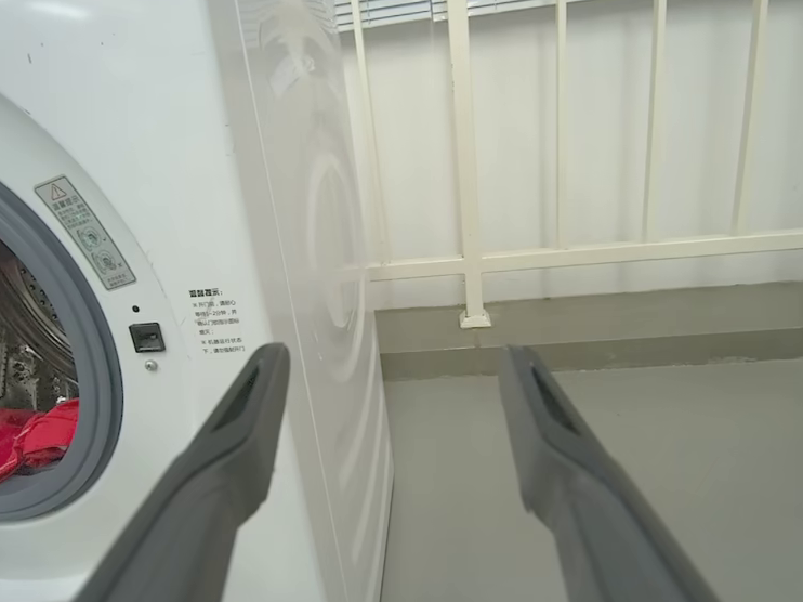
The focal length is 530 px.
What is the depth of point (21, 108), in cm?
32.0
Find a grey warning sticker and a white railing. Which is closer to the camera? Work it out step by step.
Grey warning sticker: pixel (57, 191), depth ~ 34.8 cm
White railing: pixel (587, 256), depth ~ 125.7 cm
Depths: 34.8 < 125.7
Answer: grey warning sticker
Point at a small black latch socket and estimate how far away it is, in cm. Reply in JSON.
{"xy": [148, 342], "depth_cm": 38.3}
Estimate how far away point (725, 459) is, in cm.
87.1
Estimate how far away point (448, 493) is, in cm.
87.8
